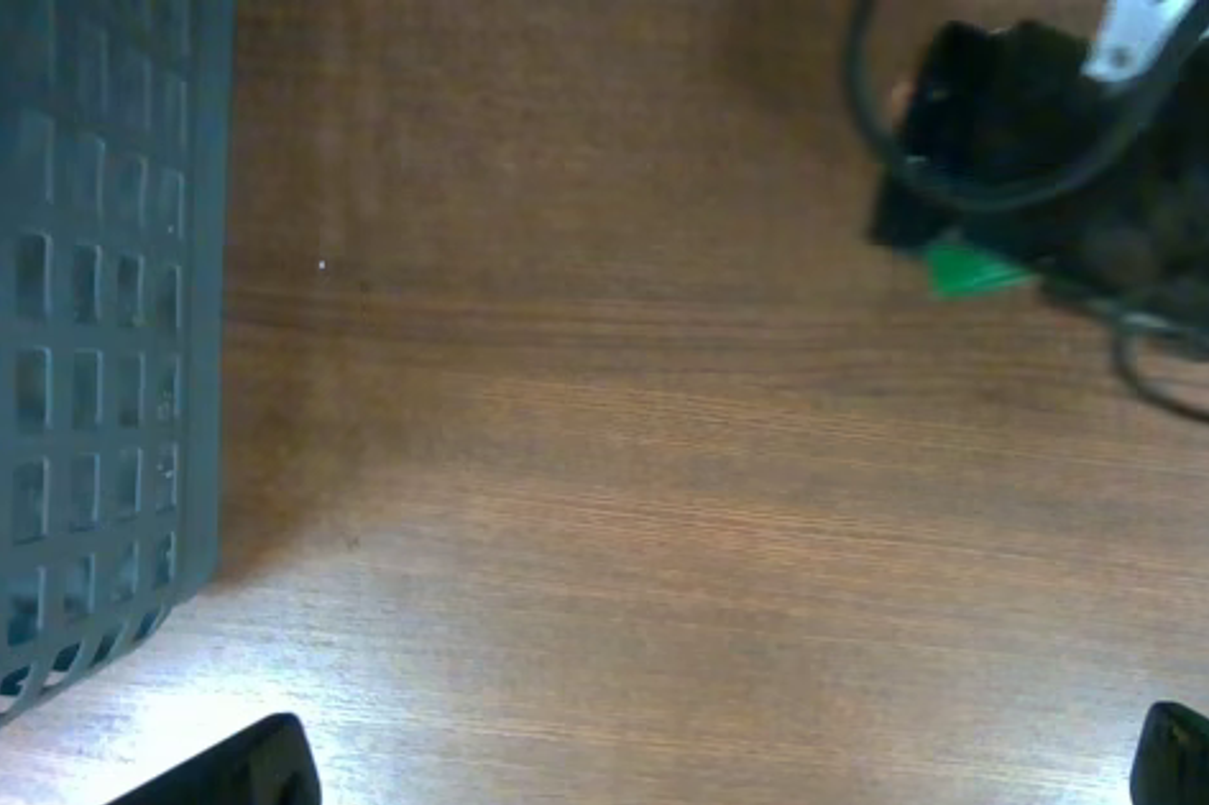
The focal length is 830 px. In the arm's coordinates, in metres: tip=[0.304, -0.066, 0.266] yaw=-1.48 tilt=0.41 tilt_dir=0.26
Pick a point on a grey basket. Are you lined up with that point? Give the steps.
Grey basket: at (67, 88)
Where the gripper would land: (772, 507)
Error right in the image ~ -0.231 m
Error up in the image ~ 0.144 m
Image right, in the arm's axes = (cos(yaw), sin(yaw)) = (cos(-1.48), sin(-1.48)) = (0.091, -0.996)
Image up, in the arm's axes = (-sin(yaw), cos(yaw)) = (0.996, 0.091)
Move = error right * image right + error up * image up = -0.231 * (0.091, -0.996) + 0.144 * (0.996, 0.091) = (0.122, 0.243) m
New position = tip + move = (0.304, -0.066) + (0.122, 0.243) = (0.426, 0.177) m
Distance to move = sqrt(0.122**2 + 0.243**2) = 0.272 m
Lined up (within 0.02 m)? 0.272 >= 0.02, so no
